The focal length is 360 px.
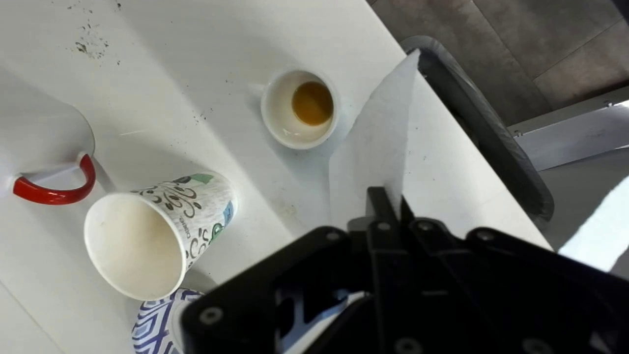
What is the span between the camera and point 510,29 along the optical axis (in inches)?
39.42

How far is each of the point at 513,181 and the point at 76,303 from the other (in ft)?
2.247

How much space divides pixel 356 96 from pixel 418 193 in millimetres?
101

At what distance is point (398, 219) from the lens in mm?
138

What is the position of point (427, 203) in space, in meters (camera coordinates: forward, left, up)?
(0.318, -0.097, -0.022)

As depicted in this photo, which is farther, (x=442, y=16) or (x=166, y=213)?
(x=442, y=16)

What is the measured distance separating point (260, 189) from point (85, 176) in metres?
0.183

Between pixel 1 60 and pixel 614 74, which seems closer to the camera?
pixel 1 60

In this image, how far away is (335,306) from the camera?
121 millimetres

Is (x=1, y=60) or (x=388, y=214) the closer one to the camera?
(x=388, y=214)

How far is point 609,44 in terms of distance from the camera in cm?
95.2

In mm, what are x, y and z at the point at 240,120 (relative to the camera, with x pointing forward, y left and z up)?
(338, 72, 54)

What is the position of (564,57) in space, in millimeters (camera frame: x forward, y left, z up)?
(988, -676, 330)

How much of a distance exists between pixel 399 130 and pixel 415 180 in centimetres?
15.9

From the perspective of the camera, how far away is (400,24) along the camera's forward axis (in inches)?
42.18

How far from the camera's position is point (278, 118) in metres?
0.293

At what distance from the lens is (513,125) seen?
107.2 cm

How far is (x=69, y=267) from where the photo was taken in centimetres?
45.1

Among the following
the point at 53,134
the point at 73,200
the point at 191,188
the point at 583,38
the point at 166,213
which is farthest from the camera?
the point at 583,38

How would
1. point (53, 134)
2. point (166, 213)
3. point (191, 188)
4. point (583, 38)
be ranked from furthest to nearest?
point (583, 38), point (53, 134), point (191, 188), point (166, 213)

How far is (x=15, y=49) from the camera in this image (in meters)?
0.377

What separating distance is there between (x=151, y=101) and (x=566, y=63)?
108.5 centimetres

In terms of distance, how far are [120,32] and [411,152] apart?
0.294 m
